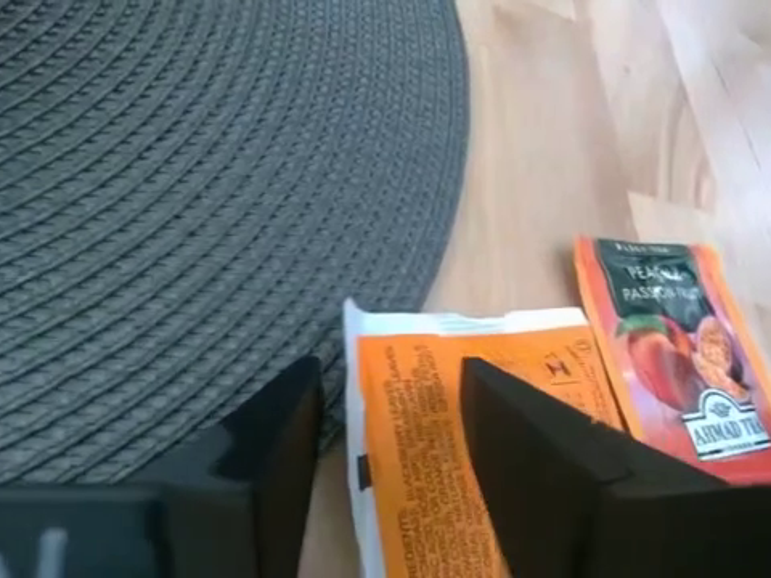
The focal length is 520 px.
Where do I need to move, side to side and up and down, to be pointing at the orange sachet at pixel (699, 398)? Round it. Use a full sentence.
The in-plane displacement between the gripper axis and the orange sachet at pixel (699, 398) amounts to 0.09 m to the right and 0.02 m down.

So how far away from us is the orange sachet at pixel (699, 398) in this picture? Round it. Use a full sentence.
Seen from the camera, the orange sachet at pixel (699, 398) lies at a depth of 0.14 m.

